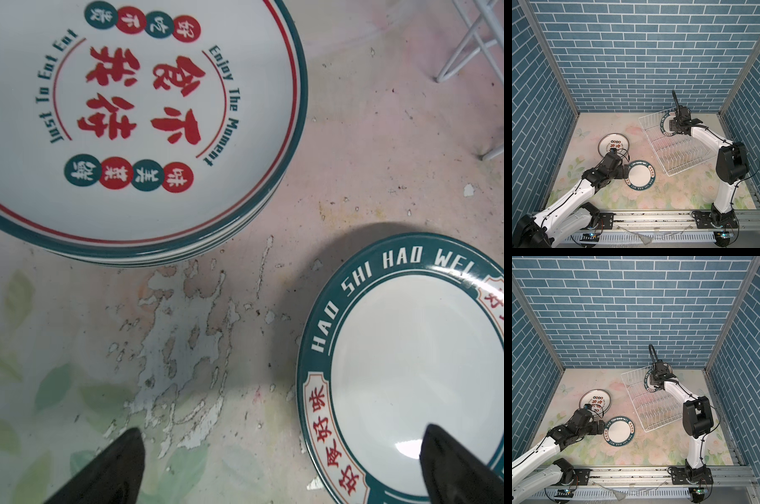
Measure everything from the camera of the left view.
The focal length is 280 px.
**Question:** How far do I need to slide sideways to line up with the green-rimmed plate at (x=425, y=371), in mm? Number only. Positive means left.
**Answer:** -105

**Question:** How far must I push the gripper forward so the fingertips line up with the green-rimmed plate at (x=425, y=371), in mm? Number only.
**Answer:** 89

